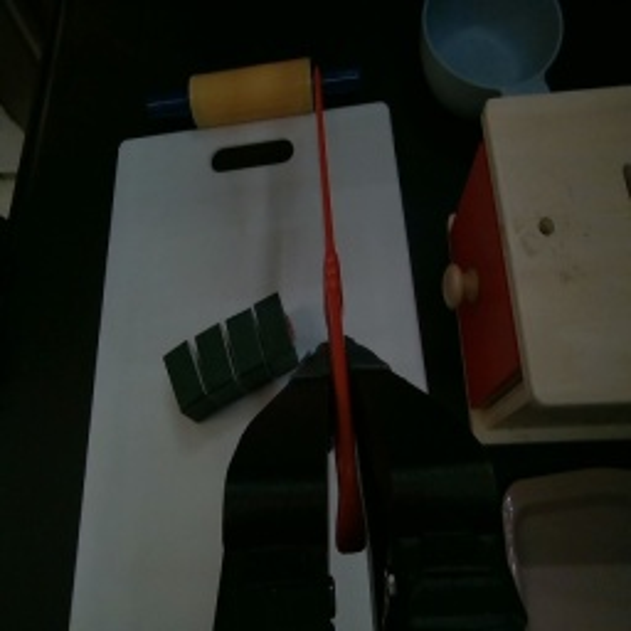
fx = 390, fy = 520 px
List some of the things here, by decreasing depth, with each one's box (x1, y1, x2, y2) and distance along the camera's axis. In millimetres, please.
- blue plastic cup: [421, 0, 564, 118]; 382 mm
- white cutting board: [71, 104, 424, 631]; 352 mm
- green toy block: [254, 293, 298, 377]; 286 mm
- green toy block: [224, 308, 271, 392]; 284 mm
- green toy block: [195, 325, 244, 407]; 280 mm
- green toy block: [163, 343, 214, 421]; 279 mm
- clear plastic tray: [503, 468, 631, 631]; 264 mm
- wooden box: [444, 86, 631, 444]; 210 mm

